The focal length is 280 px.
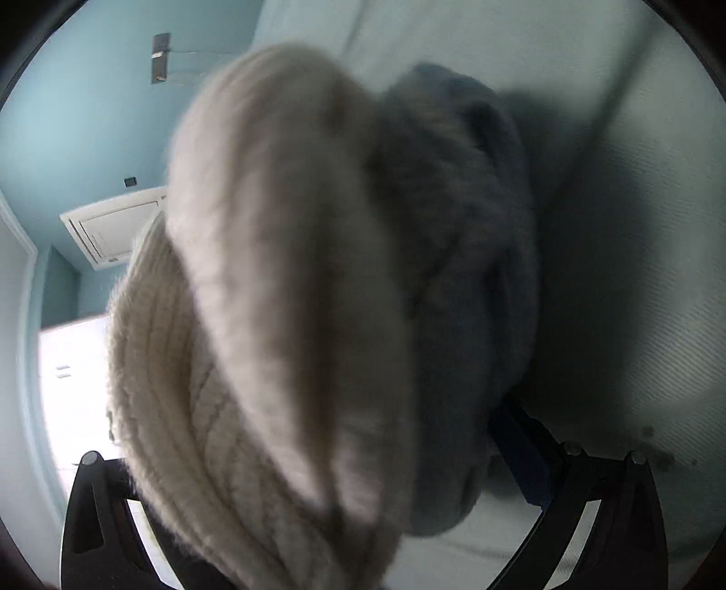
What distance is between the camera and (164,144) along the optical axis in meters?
1.135

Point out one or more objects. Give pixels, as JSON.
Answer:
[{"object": "white door", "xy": [114, 231]}]
